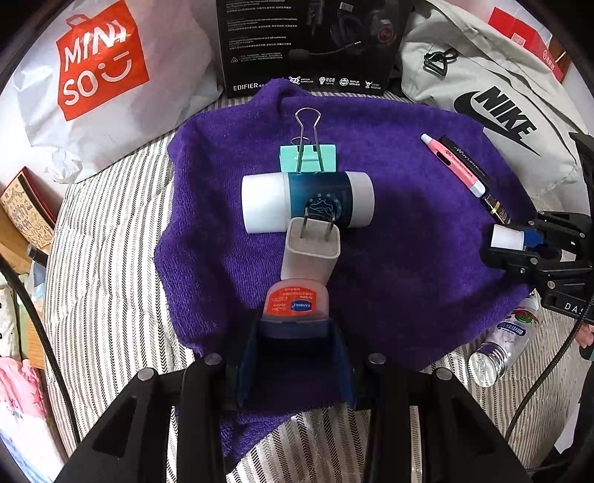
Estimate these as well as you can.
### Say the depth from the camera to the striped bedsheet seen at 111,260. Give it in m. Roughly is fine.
approximately 0.14 m

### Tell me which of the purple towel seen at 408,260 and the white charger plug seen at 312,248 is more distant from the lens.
the purple towel

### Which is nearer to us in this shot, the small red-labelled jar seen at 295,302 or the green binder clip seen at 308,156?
the small red-labelled jar

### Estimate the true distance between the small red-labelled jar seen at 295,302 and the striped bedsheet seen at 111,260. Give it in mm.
approximately 151 mm

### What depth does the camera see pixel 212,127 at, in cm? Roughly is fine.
approximately 15 cm

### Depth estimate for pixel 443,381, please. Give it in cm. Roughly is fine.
approximately 6 cm

